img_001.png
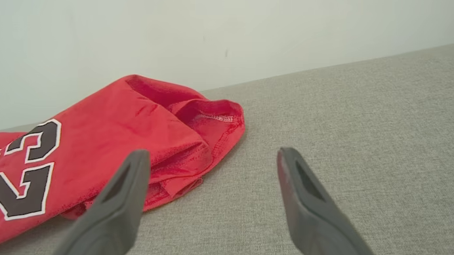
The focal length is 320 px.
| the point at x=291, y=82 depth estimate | 41 cm |
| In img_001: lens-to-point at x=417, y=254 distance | 17 cm |
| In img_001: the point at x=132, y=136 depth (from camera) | 27 cm |
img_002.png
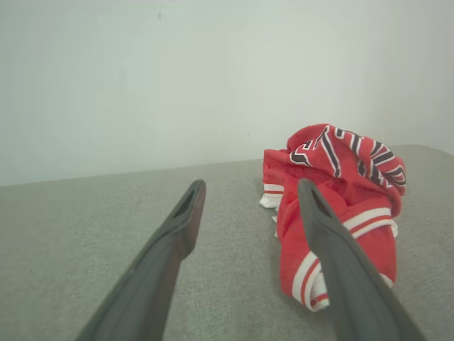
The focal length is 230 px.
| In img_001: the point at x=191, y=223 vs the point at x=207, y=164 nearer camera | the point at x=191, y=223 |
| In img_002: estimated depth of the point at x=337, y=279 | 7 cm |
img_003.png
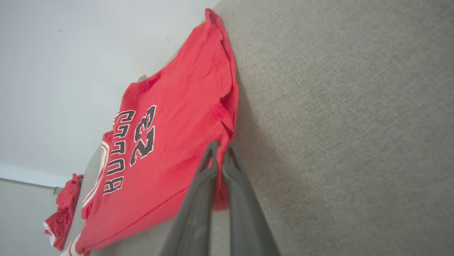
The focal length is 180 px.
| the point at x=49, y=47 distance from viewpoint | 51 cm |
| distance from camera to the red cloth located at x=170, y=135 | 22 cm |
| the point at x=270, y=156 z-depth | 14 cm |
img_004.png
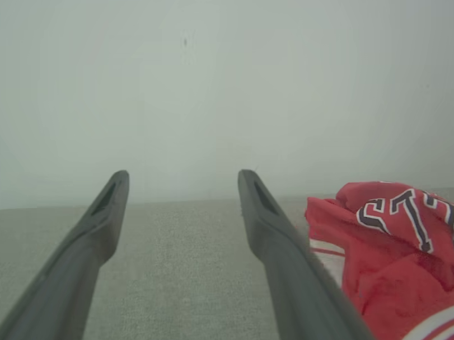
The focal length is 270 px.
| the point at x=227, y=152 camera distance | 60 cm |
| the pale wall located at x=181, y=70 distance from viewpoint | 51 cm |
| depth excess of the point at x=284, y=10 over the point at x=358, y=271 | 27 cm |
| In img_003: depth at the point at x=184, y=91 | 24 cm |
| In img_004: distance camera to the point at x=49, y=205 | 53 cm |
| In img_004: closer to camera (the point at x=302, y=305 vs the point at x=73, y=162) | the point at x=302, y=305 |
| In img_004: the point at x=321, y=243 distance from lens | 32 cm |
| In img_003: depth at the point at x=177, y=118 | 23 cm |
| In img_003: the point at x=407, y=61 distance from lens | 10 cm |
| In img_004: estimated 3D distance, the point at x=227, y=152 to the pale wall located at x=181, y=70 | 20 cm |
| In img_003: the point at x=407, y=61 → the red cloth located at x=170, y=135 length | 22 cm |
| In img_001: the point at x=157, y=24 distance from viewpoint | 60 cm |
